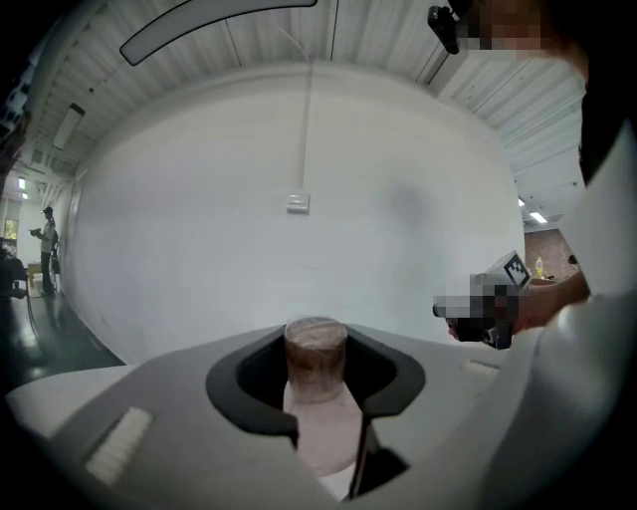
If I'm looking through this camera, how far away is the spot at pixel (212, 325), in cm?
~55.9 cm
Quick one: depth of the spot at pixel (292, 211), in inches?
~23.1 in
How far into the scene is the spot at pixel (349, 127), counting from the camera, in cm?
~61.0 cm
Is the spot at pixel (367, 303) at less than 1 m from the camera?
yep
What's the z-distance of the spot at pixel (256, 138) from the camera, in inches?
~23.2 in
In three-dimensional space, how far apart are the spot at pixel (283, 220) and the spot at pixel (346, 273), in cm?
~33.2 cm
